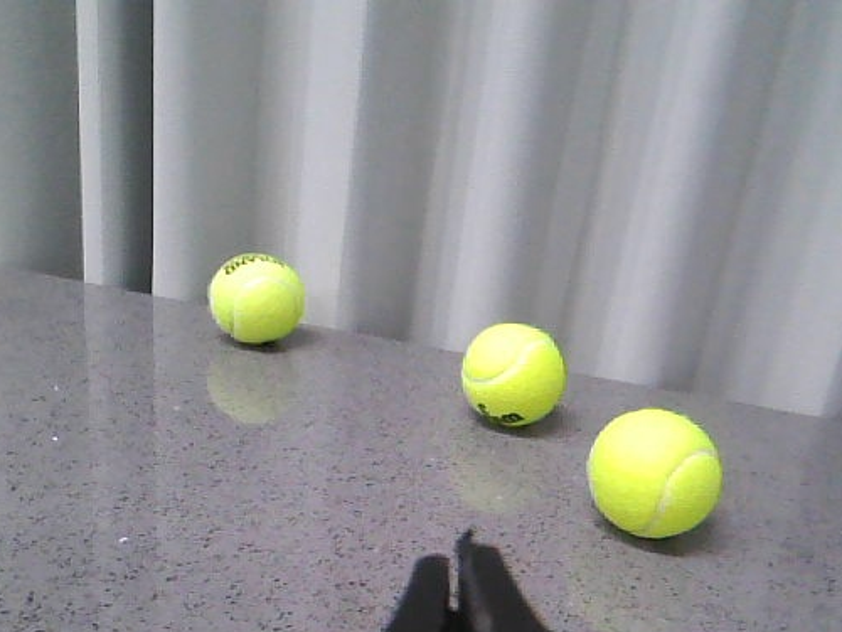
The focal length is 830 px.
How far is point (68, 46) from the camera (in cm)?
68.4
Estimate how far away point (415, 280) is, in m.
0.705
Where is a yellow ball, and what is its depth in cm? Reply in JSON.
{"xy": [654, 462], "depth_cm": 40.8}
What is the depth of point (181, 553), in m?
0.369
